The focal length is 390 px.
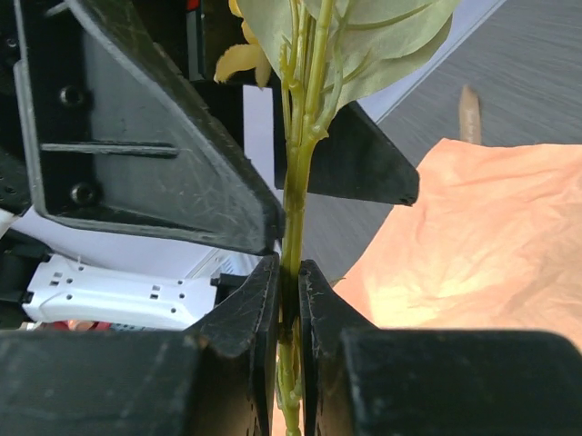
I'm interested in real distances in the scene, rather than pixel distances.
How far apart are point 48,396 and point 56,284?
1.494 feet

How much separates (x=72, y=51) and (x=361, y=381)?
0.130m

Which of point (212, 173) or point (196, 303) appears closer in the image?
point (212, 173)

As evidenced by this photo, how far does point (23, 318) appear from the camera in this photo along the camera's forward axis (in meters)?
0.413

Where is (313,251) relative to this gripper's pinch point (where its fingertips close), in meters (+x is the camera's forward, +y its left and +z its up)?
(0.467, -0.036, -0.035)

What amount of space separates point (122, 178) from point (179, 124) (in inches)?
1.24

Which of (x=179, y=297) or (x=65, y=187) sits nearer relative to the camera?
(x=65, y=187)

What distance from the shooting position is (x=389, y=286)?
1.587 ft

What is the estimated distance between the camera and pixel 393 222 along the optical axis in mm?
524

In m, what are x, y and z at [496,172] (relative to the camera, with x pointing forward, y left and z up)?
(0.460, -0.243, 0.054)

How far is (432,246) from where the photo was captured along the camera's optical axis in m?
0.471

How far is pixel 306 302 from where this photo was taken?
97 millimetres

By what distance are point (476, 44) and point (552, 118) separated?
0.694ft

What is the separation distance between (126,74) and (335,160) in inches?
3.43

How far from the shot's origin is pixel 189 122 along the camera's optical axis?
3.88 inches

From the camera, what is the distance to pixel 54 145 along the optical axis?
0.118 m

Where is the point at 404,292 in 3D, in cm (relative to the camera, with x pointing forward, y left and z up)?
(46.8, -13.6, -8.9)

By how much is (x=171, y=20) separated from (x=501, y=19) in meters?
0.606

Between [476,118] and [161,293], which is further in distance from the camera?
[476,118]

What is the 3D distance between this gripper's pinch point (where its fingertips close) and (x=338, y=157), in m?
0.050

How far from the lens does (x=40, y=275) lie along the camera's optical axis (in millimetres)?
420

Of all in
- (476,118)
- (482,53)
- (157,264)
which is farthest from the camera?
(157,264)

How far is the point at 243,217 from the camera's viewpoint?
0.095 m

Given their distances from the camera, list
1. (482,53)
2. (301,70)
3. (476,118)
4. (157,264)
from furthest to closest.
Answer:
(157,264) → (482,53) → (476,118) → (301,70)

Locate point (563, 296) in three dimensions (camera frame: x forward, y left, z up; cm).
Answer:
(35.4, -25.0, -7.2)

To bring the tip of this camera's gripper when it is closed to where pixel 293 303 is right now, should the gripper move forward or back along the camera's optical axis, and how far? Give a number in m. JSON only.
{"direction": "back", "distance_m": 0.054}

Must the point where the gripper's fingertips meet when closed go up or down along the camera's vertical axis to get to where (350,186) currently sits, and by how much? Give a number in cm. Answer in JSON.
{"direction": "up", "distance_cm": 3.0}
